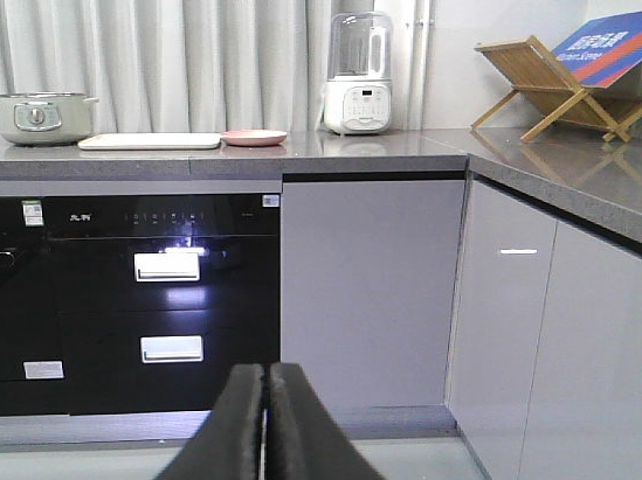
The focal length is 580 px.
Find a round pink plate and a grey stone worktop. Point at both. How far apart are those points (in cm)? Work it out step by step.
Round pink plate: at (254, 137), depth: about 160.4 cm
Grey stone worktop: at (361, 147), depth: about 158.8 cm
Offset in the image plane: about 29.6 cm
Depth offset = 160.4 - 158.8 = 1.6 cm
Total distance = sqrt(offset in the image plane^2 + depth offset^2) = sqrt(29.6^2 + 1.6^2) = 29.6 cm
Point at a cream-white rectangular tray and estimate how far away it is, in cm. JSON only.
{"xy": [149, 141], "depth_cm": 166.8}
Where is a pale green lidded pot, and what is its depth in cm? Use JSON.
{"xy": [40, 117], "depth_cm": 160.3}
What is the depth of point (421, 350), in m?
1.57
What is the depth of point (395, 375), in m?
1.59
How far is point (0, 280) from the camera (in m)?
1.45
